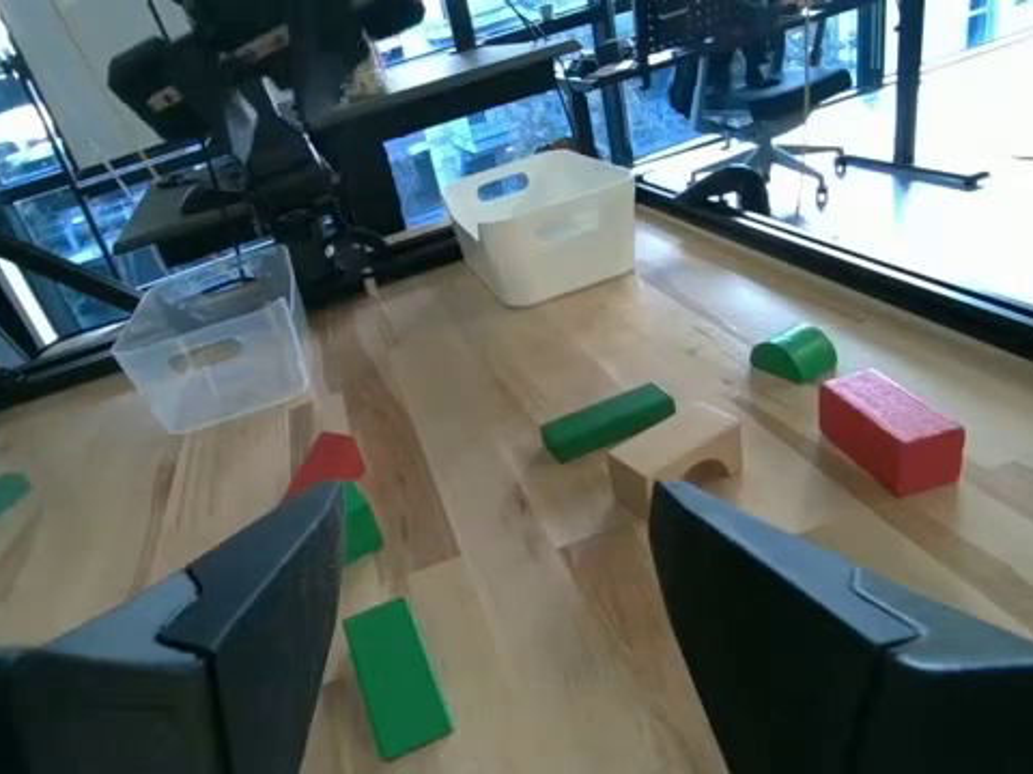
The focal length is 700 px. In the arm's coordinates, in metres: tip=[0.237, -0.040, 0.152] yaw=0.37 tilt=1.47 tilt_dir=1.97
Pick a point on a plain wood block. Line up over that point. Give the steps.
Plain wood block: pixel (696, 439)
Going straight down, the gripper lands: below the image
Offset right in the image ~ 0.083 m
Offset up in the image ~ 0.205 m
Image right, in the arm's axes = (cos(yaw), sin(yaw)) = (cos(0.37), sin(0.37)) = (0.932, 0.362)
Image up, in the arm's axes = (-sin(yaw), cos(yaw)) = (-0.362, 0.932)
Move = offset right * image right + offset up * image up = 0.083 * (0.932, 0.362) + 0.205 * (-0.362, 0.932) = (0.003, 0.221) m
Goal = tip + move = (0.237, -0.040) + (0.003, 0.221) = (0.240, 0.181) m
Distance to move = sqrt(0.003**2 + 0.221**2) = 0.221 m
Lined up before moving (within 0.02 m)? 0.221 >= 0.02, so no
